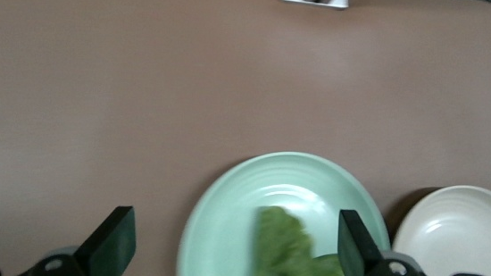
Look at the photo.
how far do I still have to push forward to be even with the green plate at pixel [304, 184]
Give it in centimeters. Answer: 17.8 cm
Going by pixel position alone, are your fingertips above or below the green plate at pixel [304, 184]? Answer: below
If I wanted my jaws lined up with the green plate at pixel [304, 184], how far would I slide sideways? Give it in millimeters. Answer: 56 mm to the right
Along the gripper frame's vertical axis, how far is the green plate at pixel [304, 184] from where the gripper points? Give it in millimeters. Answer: 43 mm down
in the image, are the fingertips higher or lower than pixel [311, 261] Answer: higher
